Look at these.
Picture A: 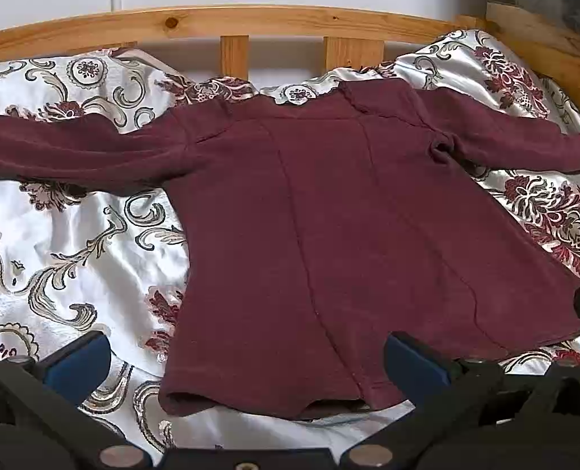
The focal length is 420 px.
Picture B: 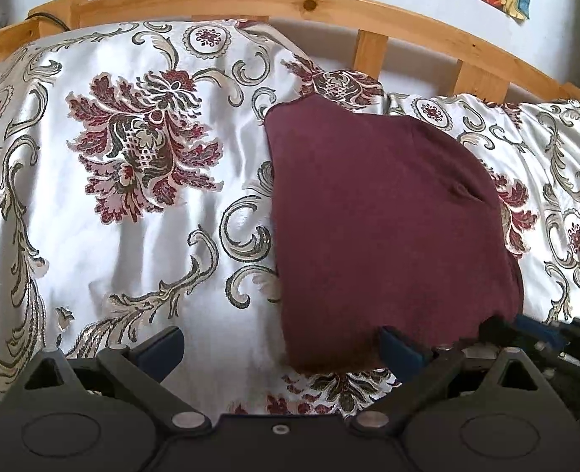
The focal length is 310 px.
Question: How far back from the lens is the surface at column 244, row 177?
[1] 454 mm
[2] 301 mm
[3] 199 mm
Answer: 2

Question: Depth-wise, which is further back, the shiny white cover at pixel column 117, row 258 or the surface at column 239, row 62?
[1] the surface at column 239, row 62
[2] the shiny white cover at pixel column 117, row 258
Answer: 1

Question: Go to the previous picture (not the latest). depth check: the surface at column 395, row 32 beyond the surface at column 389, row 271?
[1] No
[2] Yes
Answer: 2

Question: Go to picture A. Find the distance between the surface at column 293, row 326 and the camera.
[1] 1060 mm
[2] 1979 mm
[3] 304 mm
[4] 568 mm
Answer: 3

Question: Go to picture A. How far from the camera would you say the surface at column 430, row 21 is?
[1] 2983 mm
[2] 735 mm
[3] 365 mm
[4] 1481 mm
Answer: 2

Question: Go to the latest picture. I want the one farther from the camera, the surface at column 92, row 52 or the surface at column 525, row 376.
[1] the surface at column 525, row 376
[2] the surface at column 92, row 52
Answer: 2

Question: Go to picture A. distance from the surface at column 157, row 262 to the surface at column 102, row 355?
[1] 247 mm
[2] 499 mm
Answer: 1

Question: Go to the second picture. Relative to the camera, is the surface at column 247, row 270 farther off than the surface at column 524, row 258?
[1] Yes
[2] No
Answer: 2

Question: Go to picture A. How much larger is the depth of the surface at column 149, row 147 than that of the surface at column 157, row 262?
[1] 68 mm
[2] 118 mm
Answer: 2

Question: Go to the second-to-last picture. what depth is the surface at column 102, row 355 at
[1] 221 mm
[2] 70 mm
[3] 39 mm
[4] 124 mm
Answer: 4

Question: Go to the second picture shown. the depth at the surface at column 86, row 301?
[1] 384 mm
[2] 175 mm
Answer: 2

